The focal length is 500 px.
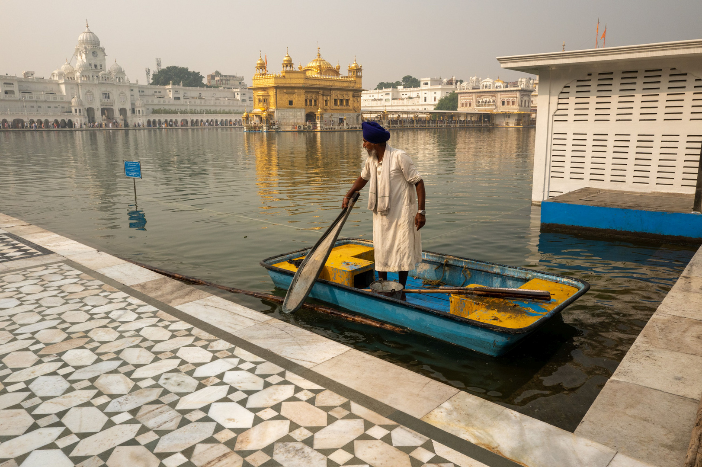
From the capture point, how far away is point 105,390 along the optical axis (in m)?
3.12

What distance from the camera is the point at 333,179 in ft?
51.7

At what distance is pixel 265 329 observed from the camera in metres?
4.11

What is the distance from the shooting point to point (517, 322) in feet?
12.5

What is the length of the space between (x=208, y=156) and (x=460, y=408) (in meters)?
23.5

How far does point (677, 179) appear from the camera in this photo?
27.9 ft

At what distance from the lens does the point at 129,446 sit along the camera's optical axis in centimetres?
256

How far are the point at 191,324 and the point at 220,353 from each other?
69 cm

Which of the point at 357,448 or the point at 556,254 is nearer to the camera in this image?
the point at 357,448

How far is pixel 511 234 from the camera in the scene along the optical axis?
8.37 metres

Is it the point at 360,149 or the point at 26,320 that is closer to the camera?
the point at 26,320

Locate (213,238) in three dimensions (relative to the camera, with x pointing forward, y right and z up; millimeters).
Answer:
(8172, -2264, -89)

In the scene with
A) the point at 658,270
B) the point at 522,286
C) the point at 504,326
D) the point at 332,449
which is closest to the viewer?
the point at 332,449

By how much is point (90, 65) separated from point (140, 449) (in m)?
91.3

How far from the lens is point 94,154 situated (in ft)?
83.7

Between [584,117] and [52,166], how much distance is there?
18.7 m

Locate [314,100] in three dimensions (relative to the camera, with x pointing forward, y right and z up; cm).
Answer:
(6694, -488, 1782)

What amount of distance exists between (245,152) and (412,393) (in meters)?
25.9

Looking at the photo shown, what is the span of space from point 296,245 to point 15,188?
10.2 meters

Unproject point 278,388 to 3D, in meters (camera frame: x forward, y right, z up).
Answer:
(3.13, -0.46, -0.98)

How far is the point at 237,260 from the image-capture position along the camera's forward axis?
22.9ft

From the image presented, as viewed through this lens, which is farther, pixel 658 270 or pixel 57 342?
pixel 658 270

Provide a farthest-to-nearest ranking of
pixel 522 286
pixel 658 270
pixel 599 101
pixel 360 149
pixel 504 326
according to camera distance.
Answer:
pixel 360 149 > pixel 599 101 > pixel 658 270 > pixel 522 286 > pixel 504 326
